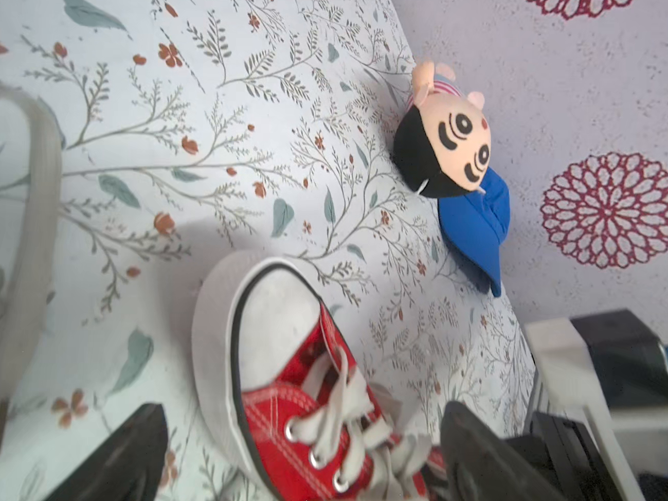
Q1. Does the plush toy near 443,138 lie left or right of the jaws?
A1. Right.

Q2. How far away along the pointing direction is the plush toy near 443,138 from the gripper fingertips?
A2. 12.3in.

